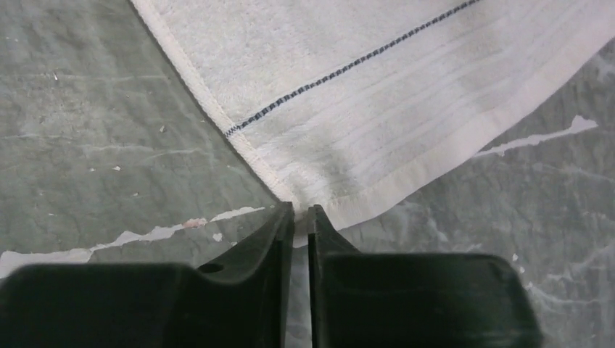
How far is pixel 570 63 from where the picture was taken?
18.5cm

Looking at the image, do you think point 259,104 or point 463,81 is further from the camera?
point 463,81

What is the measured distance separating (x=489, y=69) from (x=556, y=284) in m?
0.148

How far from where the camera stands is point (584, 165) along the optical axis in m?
0.198

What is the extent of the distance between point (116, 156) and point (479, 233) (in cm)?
19.3

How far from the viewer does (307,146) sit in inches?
5.92

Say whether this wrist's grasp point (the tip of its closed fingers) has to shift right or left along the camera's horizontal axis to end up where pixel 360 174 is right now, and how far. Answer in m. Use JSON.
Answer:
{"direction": "right", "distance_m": 0.029}

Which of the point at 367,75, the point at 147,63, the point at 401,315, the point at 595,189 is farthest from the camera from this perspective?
the point at 595,189

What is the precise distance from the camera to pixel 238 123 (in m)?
0.141

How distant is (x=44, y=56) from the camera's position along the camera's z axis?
0.401 ft

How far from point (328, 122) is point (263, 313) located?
9.7cm

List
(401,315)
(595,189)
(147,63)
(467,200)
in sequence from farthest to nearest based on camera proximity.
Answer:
(595,189) → (467,200) → (147,63) → (401,315)

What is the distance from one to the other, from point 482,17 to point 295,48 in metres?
0.103

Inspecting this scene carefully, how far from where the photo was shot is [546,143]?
0.617 ft

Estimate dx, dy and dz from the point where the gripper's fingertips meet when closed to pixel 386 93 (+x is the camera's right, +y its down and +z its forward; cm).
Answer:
(4.2, -5.8, 0.8)

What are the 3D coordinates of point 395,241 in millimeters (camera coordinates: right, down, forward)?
(45, 37, 170)

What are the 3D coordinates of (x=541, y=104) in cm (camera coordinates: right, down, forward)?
(13.5, -4.0, 18.4)

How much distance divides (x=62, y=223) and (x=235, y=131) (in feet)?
0.266

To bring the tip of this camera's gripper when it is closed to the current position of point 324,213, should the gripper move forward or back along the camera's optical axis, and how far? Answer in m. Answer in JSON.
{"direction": "back", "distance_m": 0.024}

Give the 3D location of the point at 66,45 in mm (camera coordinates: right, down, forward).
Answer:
(-98, -50, 123)

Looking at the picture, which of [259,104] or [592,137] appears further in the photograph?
[592,137]

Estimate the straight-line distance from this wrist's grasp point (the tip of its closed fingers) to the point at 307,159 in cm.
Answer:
2.5

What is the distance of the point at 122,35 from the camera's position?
128 mm

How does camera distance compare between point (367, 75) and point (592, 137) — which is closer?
point (367, 75)

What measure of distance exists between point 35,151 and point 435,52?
0.610 feet

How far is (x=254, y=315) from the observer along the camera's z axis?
0.064m

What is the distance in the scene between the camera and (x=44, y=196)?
127 mm
